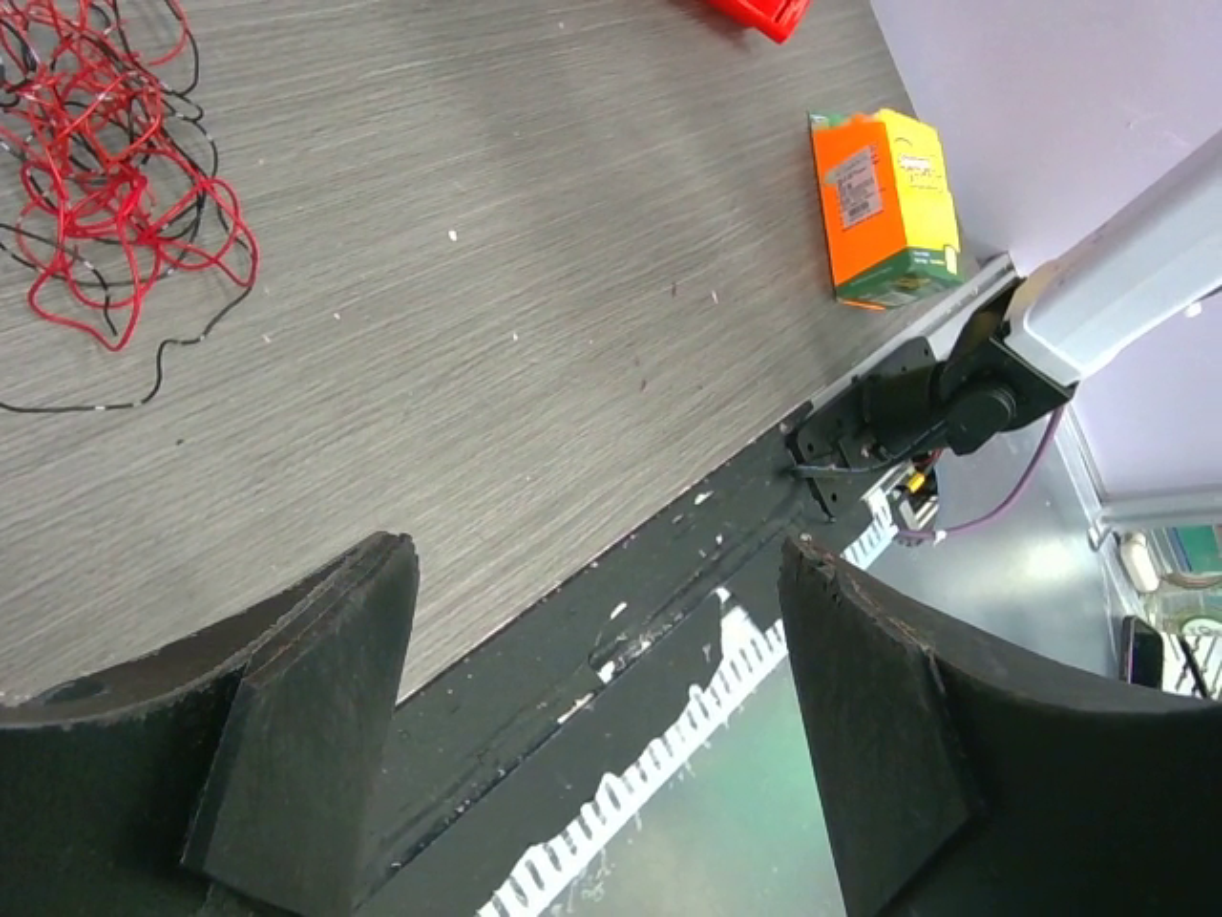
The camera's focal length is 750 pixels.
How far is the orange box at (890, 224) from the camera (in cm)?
55.2
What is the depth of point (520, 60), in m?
0.439
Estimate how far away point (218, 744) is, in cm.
7.3
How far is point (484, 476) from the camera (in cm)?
38.6
